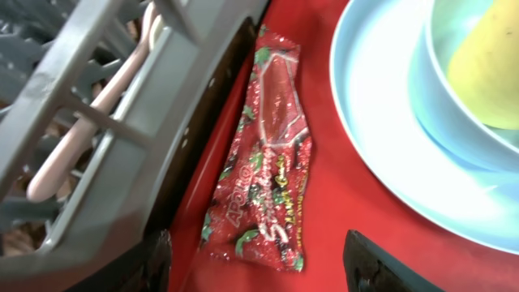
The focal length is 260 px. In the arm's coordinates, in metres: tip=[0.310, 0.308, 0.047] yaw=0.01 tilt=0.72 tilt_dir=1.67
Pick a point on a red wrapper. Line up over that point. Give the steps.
Red wrapper: pixel (251, 230)
Going straight down, the gripper lands at: (263, 235)
Offset right in the picture ≈ -0.006 m
Offset up in the picture ≈ 0.003 m
Picture right, in the arm's axes = (cos(yaw), sin(yaw)) = (cos(0.01), sin(0.01)) = (1.000, 0.010)
Picture up, in the arm's axes = (-sin(yaw), cos(yaw)) = (-0.010, 1.000)
Move = offset right * picture right + offset up * picture up = -0.006 * (1.000, 0.010) + 0.003 * (-0.010, 1.000) = (-0.006, 0.003) m
New position = tip + move = (0.310, 0.308) + (-0.006, 0.003) = (0.304, 0.311) m
Distance to move = sqrt((-0.006)^2 + 0.003^2) = 0.007 m
Lined up before the move (within 0.02 m)? 0.007 < 0.02, so yes
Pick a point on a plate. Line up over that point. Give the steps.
Plate: pixel (462, 195)
Going straight down, the gripper lands at: (263, 235)
Offset right in the picture ≈ 0.107 m
Offset up in the picture ≈ 0.022 m
Picture right, in the arm's axes = (cos(yaw), sin(yaw)) = (cos(0.01), sin(0.01)) = (1.000, 0.010)
Picture up, in the arm's axes = (-sin(yaw), cos(yaw)) = (-0.010, 1.000)
Move = offset right * picture right + offset up * picture up = 0.107 * (1.000, 0.010) + 0.022 * (-0.010, 1.000) = (0.107, 0.023) m
New position = tip + move = (0.310, 0.308) + (0.107, 0.023) = (0.417, 0.331) m
Distance to move = sqrt(0.107^2 + 0.023^2) = 0.109 m
Lined up before the move (within 0.02 m)? 0.109 >= 0.02, so no
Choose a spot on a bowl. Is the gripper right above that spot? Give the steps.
Bowl: pixel (483, 145)
Going straight down, the gripper lands at: (263, 235)
Offset right in the picture ≈ 0.110 m
Offset up in the picture ≈ 0.045 m
Picture right, in the arm's axes = (cos(yaw), sin(yaw)) = (cos(0.01), sin(0.01)) = (1.000, 0.010)
Picture up, in the arm's axes = (-sin(yaw), cos(yaw)) = (-0.010, 1.000)
Move = offset right * picture right + offset up * picture up = 0.110 * (1.000, 0.010) + 0.045 * (-0.010, 1.000) = (0.110, 0.046) m
New position = tip + move = (0.310, 0.308) + (0.110, 0.046) = (0.420, 0.354) m
Distance to move = sqrt(0.110^2 + 0.046^2) = 0.119 m
Lined up (within 0.02 m)? 0.119 >= 0.02, so no
